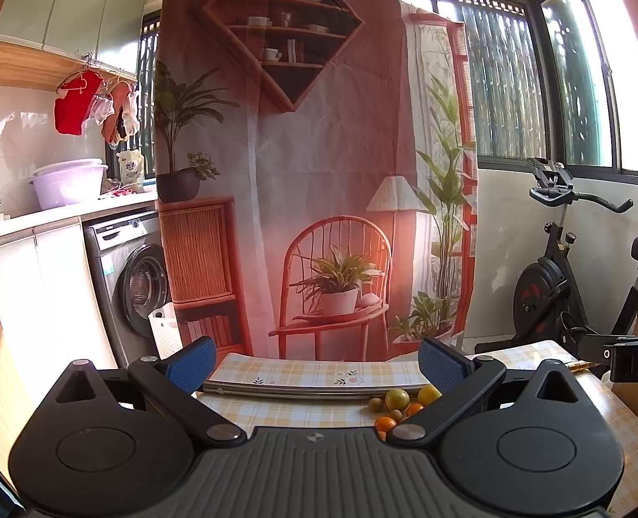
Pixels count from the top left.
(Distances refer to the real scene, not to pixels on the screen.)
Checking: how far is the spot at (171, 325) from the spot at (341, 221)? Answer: 39.3 in
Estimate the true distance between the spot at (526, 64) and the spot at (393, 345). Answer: 75.4 in
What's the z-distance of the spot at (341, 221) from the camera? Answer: 38.9 in
